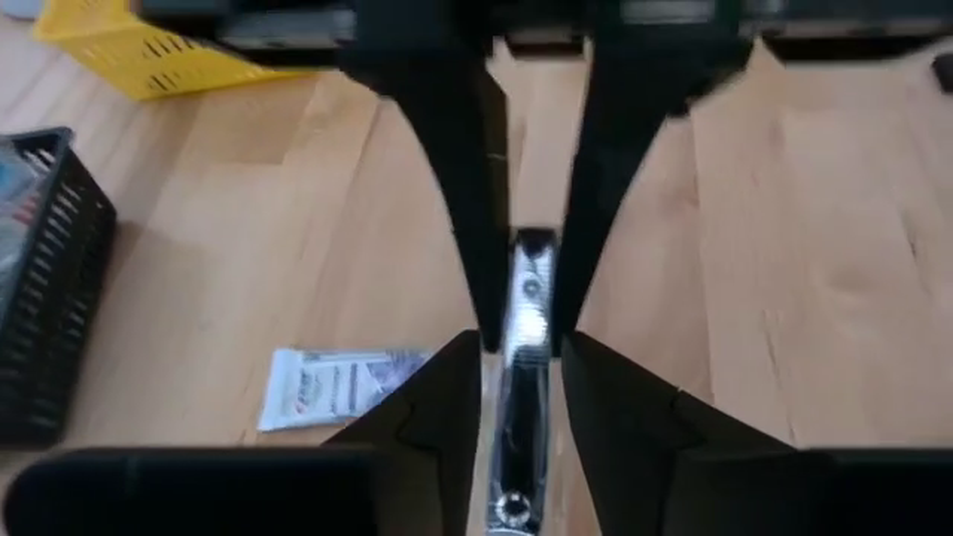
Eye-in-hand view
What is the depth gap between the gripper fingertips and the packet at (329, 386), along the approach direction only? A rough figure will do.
Roughly 7 centimeters.
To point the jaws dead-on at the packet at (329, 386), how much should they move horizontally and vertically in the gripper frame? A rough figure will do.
7 centimeters left, 6 centimeters down.
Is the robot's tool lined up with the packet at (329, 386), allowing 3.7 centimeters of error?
No.
